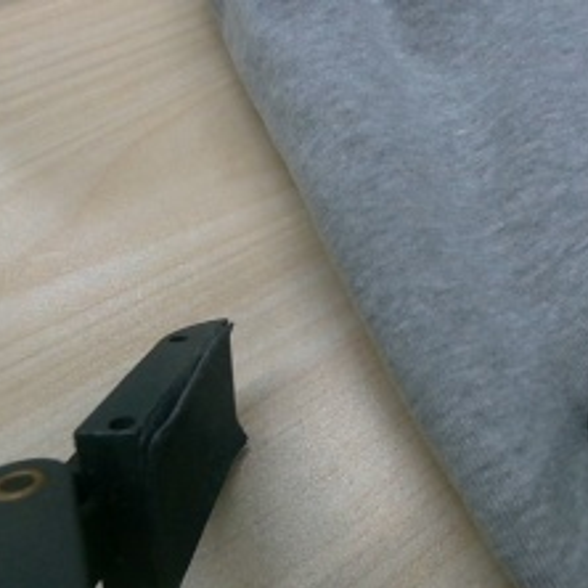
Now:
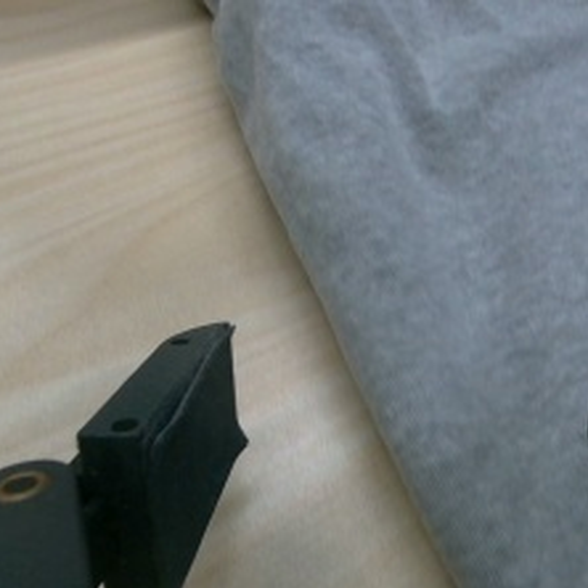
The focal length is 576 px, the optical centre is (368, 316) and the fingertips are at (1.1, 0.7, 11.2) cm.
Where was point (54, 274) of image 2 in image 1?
[43, 190]
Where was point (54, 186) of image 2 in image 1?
[45, 112]
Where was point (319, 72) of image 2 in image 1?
out of view
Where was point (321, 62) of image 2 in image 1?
out of view
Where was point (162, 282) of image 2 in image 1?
[147, 190]
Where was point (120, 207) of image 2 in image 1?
[107, 125]
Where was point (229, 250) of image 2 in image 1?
[213, 155]
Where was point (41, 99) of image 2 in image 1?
[34, 35]
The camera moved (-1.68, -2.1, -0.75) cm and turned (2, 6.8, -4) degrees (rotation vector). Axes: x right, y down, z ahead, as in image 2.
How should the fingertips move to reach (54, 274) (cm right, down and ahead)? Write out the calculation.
Match in image 1: (43, 190)
Lens distortion: small
With the camera's turn undone = (43, 190) rotated by (-2, -6.8, 4) degrees = (-41, 176)
Parallax in y = 176 - 274 = -98 px
Pixels from centre = 176 - 316 = -140 px
Depth = (focal length · move down - pixels from centre · move ahead) / parallax = (576 · (-2.1) - (-140) · (-0.75)) / (-98) = (-1209.6 - 105) / (-98) = -1314.6 / (-98) = 13.4 cm
Right of the camera = (x - centre x) · depth / focal length = (54 - 368) · 13.4 / 576 = -7.3 cm
Down from the camera = (y - centre y) · depth / focal length = (274 - 316) · 13.4 / 576 = -1.0 cm
Offset = (right, down, depth) - fingertips = (-7.3, -1.0, 13.4) - (1.1, 0.7, 11.2) = (-8.4, -1.7, 2.2) cm
Is that point where the fingertips would close? no
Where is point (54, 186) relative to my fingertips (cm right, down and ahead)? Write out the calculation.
Match in image 1: (45, 112)
Lens distortion: small
With the camera's turn undone = (45, 112) rotated by (-2, -6.8, 4) degrees = (-31, 94)
Parallax in y = 94 - 186 = -92 px
Pixels from centre = 94 - 316 = -222 px
Depth = (focal length · move down - pixels from centre · move ahead) / parallax = (576 · (-2.1) - (-222) · (-0.75)) / (-92) = (-1209.6 - 166.5) / (-92) = -1376.1 / (-92) = 15.0 cm
Right of the camera = (x - centre x) · depth / focal length = (54 - 368) · 15.0 / 576 = -8.2 cm
Down from the camera = (y - centre y) · depth / focal length = (186 - 316) · 15.0 / 576 = -3.4 cm
Offset = (right, down, depth) - fingertips = (-8.2, -3.4, 15.0) - (1.1, 0.7, 11.2) = (-9.3, -4.1, 3.8) cm
Is that point where the fingertips would close? no
